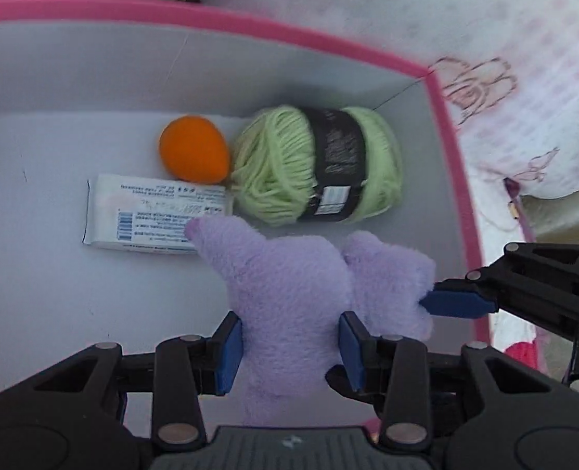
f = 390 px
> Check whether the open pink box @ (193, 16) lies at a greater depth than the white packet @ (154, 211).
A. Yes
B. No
B. No
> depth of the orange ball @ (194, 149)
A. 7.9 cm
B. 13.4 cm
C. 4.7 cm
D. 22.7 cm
D. 22.7 cm
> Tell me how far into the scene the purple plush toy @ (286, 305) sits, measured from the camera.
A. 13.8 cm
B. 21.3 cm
A. 13.8 cm
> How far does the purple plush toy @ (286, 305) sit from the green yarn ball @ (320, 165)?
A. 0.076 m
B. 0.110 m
B. 0.110 m
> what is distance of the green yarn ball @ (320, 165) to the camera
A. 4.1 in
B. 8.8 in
B. 8.8 in
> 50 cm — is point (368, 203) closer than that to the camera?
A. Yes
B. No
A. Yes
